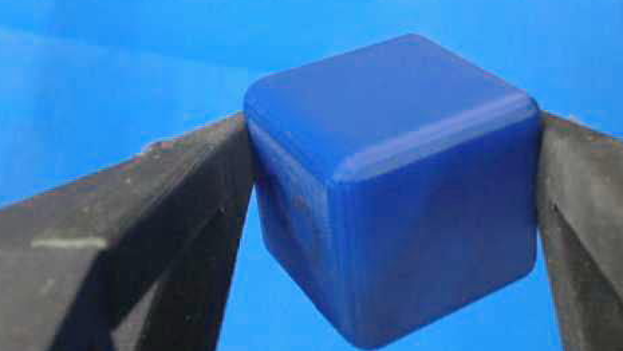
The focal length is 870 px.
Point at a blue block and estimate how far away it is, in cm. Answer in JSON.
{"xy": [391, 184], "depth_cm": 12.5}
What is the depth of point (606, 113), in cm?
59.6
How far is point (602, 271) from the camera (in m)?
0.104
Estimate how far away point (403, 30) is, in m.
0.606
